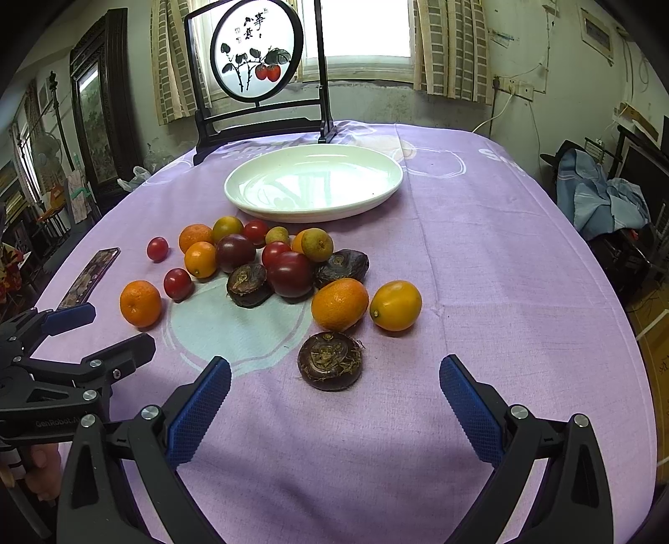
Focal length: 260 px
Input: Guess how far pixel (419, 90) is from the lens.
(1) 170.2 centimetres
(2) 84.8 centimetres
Output: 2
Input: Hey, which is nearer the camera, pixel (261, 488) or pixel (249, 77)?
(1) pixel (249, 77)
(2) pixel (261, 488)
Output: 2
Input: Nearer to camera: pixel (209, 212), or pixel (481, 406)?
(1) pixel (481, 406)
(2) pixel (209, 212)
Output: 1
Input: Does pixel (165, 202) sit beyond the 90 centimetres mark from the camera?
(1) No
(2) Yes
Output: 1
